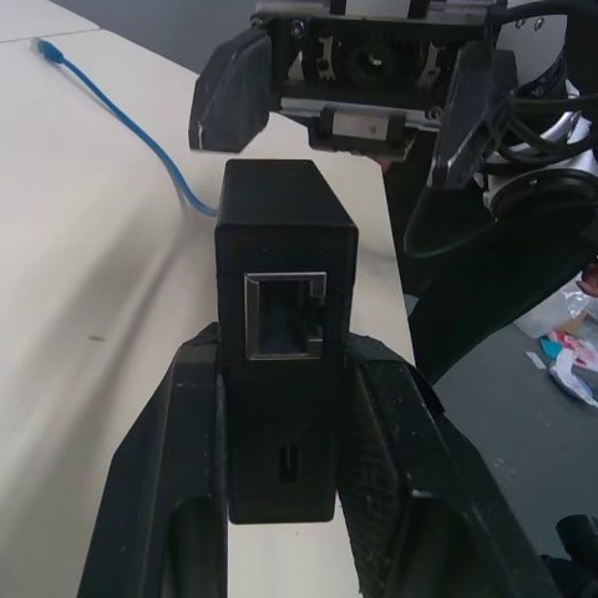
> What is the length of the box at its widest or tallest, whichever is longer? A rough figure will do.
Approximately 74 millimeters
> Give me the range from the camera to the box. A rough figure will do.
Approximately 78 millimeters
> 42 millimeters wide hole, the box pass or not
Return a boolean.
True
